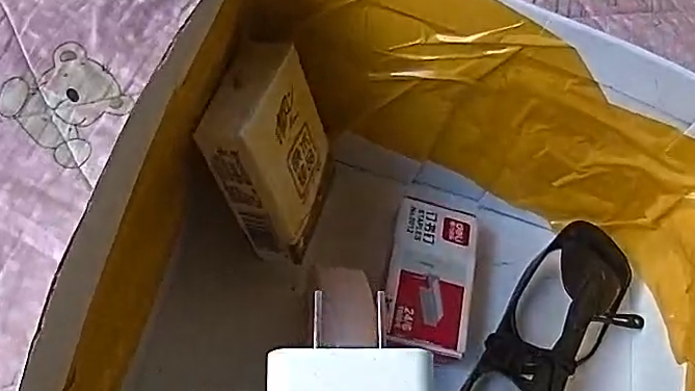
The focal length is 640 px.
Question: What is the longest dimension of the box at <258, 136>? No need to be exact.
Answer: Approx. 8 centimetres

